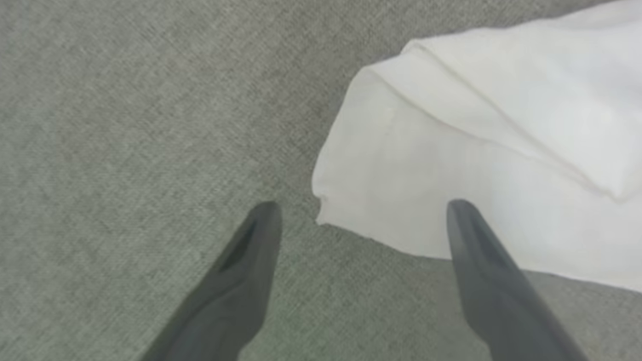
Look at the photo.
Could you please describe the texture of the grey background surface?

Fine, woven-looking texture

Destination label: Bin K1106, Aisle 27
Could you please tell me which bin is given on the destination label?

K1106

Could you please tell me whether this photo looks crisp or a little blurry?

A little blurry

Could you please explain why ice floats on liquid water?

Ice floats because it is less dense than liquid water.

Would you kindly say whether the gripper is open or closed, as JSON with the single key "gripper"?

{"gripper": "open"}

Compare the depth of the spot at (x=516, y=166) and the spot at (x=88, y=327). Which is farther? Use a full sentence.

For the spot at (x=516, y=166) versus the spot at (x=88, y=327), the deeper object is the spot at (x=88, y=327).

